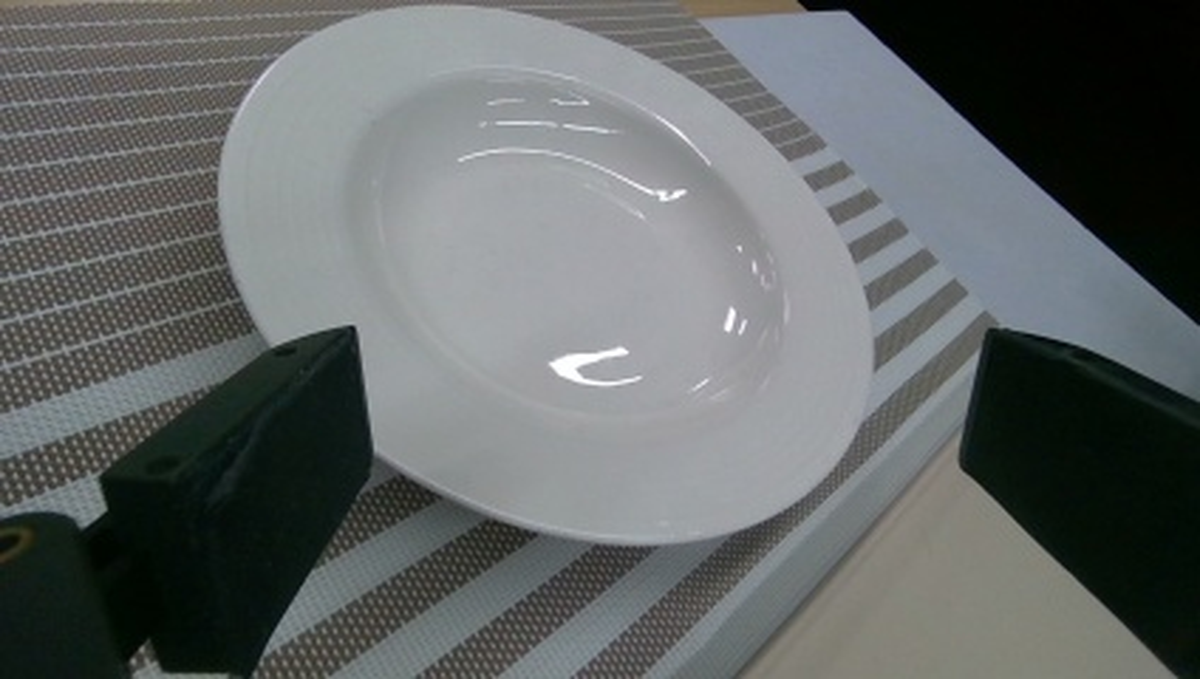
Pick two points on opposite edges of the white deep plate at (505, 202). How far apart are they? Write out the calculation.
True size: about 20.0 cm
Opposite edges: (226, 139), (861, 411)
Size in pixels = sqrt((861 - 226)^2 + (411 - 139)^2) = 691 px
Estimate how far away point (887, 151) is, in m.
0.392
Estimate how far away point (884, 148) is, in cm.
39.1
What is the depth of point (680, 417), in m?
0.192
